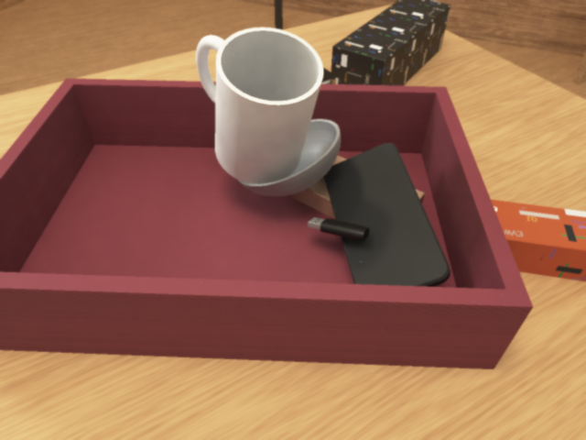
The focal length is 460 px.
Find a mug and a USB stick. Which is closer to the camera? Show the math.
Mug: at (252, 123), depth ≈ 33.1 cm
USB stick: at (340, 228), depth ≈ 36.9 cm
Compare the depths: 33.1 < 36.9
Closer to the camera: mug
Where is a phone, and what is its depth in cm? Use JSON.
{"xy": [389, 220], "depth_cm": 37.3}
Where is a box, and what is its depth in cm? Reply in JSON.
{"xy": [391, 45], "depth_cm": 54.6}
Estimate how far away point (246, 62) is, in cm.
37.0
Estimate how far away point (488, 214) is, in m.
0.326
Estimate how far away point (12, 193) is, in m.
0.367
